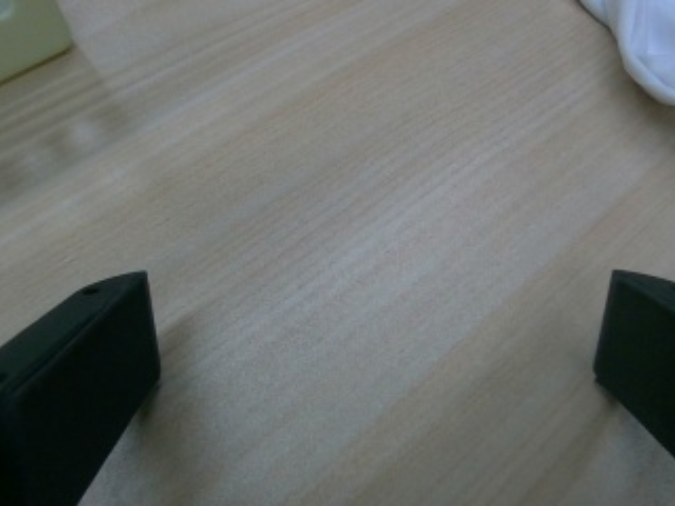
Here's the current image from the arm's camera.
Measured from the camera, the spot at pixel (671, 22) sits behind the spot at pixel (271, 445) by 5cm.
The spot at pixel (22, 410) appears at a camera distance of 5cm.
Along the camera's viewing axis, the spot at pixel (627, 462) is 9cm out.
